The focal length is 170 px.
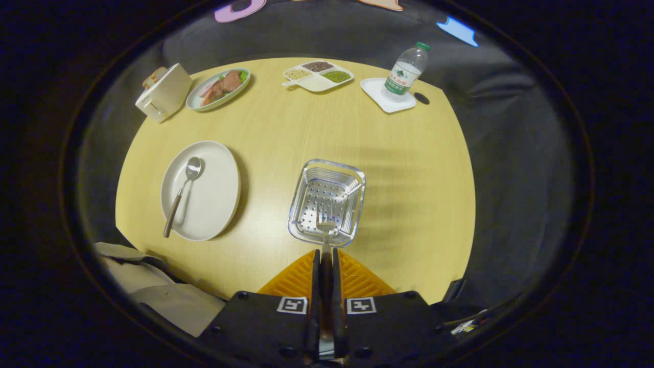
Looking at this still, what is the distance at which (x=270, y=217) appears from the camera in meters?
0.285

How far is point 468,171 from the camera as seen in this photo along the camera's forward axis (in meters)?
0.338

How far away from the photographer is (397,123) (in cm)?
34.1

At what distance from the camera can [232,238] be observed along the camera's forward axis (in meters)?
0.272

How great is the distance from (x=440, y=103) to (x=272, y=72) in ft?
1.743

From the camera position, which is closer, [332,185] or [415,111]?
[332,185]

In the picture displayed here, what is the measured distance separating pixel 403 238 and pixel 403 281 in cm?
11.5

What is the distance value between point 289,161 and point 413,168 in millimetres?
253

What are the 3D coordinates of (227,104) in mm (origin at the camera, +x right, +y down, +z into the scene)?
(-267, -258, 320)

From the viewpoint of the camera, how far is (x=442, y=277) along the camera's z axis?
11.24 inches

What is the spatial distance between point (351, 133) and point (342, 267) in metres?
0.295

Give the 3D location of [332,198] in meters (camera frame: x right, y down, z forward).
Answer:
(0.005, 0.015, 0.285)

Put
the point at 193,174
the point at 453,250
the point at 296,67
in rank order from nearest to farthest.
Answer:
the point at 193,174 → the point at 453,250 → the point at 296,67

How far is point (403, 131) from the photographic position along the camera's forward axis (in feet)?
1.110

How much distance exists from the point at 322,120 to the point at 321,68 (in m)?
0.223

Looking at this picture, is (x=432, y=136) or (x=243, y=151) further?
(x=432, y=136)

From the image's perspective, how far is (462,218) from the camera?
314mm

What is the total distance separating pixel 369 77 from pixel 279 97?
267 mm

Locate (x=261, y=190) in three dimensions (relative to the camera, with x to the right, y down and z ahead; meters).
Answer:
(-0.126, 0.000, 0.292)

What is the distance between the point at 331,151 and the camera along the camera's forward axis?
1.032ft

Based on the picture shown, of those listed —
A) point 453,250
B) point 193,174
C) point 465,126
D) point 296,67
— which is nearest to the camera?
point 193,174

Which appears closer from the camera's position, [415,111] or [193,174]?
[193,174]

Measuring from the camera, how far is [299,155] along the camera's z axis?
308mm
